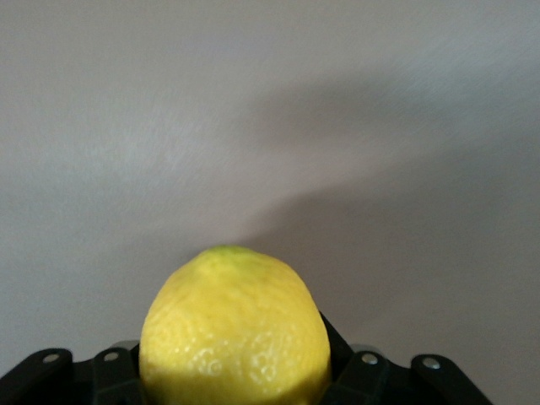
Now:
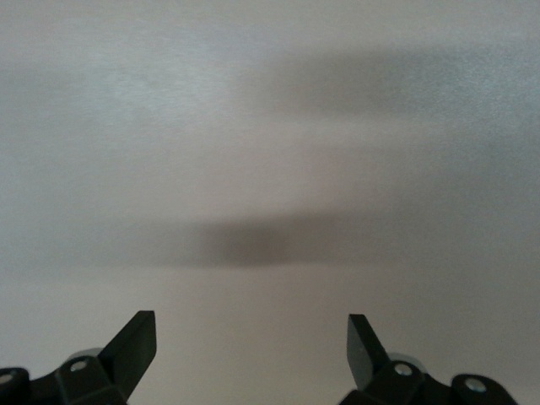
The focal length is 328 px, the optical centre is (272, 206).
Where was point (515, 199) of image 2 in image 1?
[497, 96]
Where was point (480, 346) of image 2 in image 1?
[514, 287]
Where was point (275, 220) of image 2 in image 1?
[233, 184]
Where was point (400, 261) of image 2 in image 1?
[388, 202]
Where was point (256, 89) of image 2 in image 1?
[175, 39]
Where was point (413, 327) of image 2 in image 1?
[428, 281]
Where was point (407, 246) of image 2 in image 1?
[390, 181]
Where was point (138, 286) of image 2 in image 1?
[100, 300]
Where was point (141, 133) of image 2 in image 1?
[65, 119]
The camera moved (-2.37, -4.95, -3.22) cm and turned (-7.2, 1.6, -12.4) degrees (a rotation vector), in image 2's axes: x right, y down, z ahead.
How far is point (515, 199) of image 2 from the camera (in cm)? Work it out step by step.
Match in image 1: (497, 96)
Lens distortion: small
With the camera's turn undone = (497, 96) rotated by (7.2, -1.6, 12.4) degrees = (516, 103)
Shift in y = 103 − 199 = -96 px
Pixels from centre = 103 − 206 = -103 px
Depth = (focal length × move down − pixels from centre × move ahead) / shift = (328 × (-4.95) − (-103) × (-3.22)) / (-96) = (-1623.6 − 331.66) / (-96) = -1955.26 / (-96) = 20.4 cm
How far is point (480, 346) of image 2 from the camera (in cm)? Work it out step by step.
Match in image 1: (514, 287)
Lens distortion: small
With the camera's turn undone = (514, 287) rotated by (7.2, -1.6, 12.4) degrees = (476, 290)
Shift in y = 290 − 346 = -56 px
Pixels from centre = 290 − 206 = 84 px
Depth = (focal length × move down − pixels from centre × move ahead) / shift = (328 × (-4.95) − 84 × (-3.22)) / (-56) = (-1623.6 − (-270.48)) / (-56) = -1353.12 / (-56) = 24.2 cm
